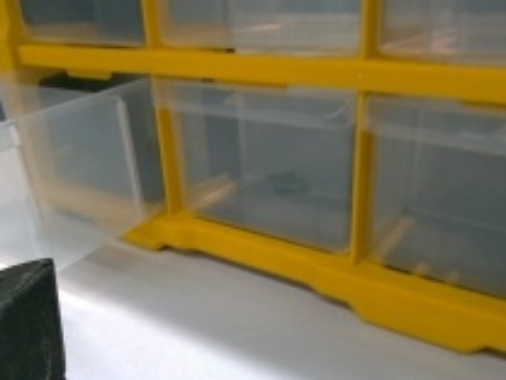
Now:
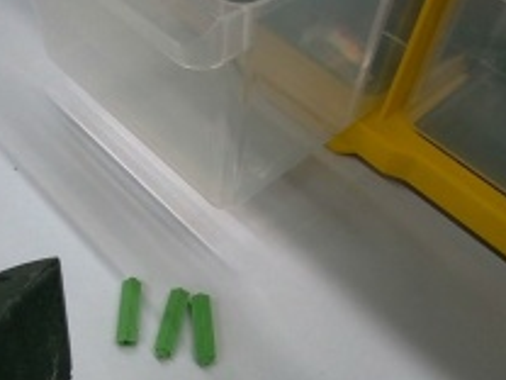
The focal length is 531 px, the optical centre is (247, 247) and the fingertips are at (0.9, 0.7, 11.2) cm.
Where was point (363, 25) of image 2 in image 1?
[113, 148]
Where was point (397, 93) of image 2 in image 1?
[173, 197]
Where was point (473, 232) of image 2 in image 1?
[255, 270]
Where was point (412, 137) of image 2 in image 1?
[194, 220]
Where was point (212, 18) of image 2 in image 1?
out of view
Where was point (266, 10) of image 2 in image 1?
[23, 124]
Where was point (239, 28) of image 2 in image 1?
[7, 132]
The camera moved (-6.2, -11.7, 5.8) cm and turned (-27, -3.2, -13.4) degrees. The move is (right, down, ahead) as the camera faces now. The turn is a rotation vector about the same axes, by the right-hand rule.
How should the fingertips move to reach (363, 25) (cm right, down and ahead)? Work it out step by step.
In image 1: (113, 148)
Lens distortion: small
Corrected for the turn = (113, 148) rotated by (27, 3.2, 13.4) degrees = (182, -191)
Parallax in y = -191 − 25 = -216 px
Pixels from centre = -191 − 247 = -438 px
Depth = (focal length × move down − pixels from centre × move ahead) / parallax = (531 × (-11.7) − (-438) × 5.8) / (-216) = (-6212.7 − (-2540.4)) / (-216) = -3672.3 / (-216) = 17.0 cm
Right of the camera = (x − centre x) × depth / focal length = (363 − 247) × 17.0 / 531 = 3.7 cm
Down from the camera = (y − centre y) × depth / focal length = (25 − 247) × 17.0 / 531 = -7.1 cm
From the fingertips = (right, down, depth) − fingertips = (3.7, -7.1, 17.0) − (0.9, 0.7, 11.2) = (2.8, -7.8, 5.8) cm
Would closing now pinch that exact spot? no
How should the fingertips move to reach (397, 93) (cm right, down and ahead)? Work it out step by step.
In image 1: (173, 197)
Lens distortion: small
Corrected for the turn = (173, 197) rotated by (27, 3.2, 13.4) degrees = (242, -103)
Parallax in y = -103 − 93 = -196 px
Pixels from centre = -103 − 247 = -350 px
Depth = (focal length × move down − pixels from centre × move ahead) / parallax = (531 × (-11.7) − (-350) × 5.8) / (-196) = (-6212.7 − (-2030)) / (-196) = -4182.7 / (-196) = 21.3 cm
Right of the camera = (x − centre x) × depth / focal length = (397 − 247) × 21.3 / 531 = 6.0 cm
Down from the camera = (y − centre y) × depth / focal length = (93 − 247) × 21.3 / 531 = -6.2 cm
From the fingertips = (right, down, depth) − fingertips = (6.0, -6.2, 21.3) − (0.9, 0.7, 11.2) = (5.1, -6.9, 10.1) cm
Would closing now pinch that exact spot? no
